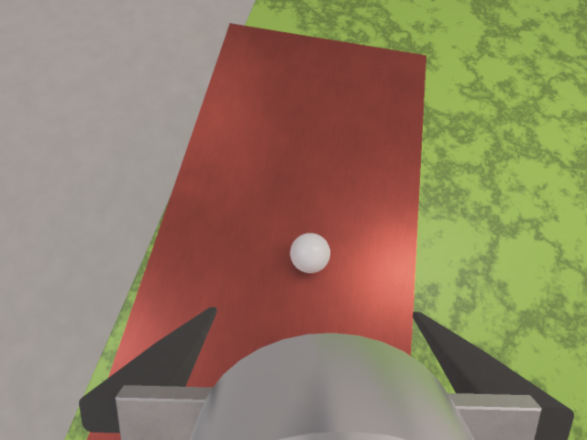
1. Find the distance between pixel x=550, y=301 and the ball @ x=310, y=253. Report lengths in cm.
27.9
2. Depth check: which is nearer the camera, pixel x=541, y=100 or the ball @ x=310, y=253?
ball @ x=310, y=253
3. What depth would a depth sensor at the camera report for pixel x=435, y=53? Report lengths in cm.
50.1
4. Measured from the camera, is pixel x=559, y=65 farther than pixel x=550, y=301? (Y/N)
Y.
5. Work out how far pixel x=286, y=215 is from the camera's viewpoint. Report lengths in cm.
40.0
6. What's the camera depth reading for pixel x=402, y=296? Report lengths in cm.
37.1
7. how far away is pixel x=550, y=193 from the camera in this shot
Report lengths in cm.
42.5
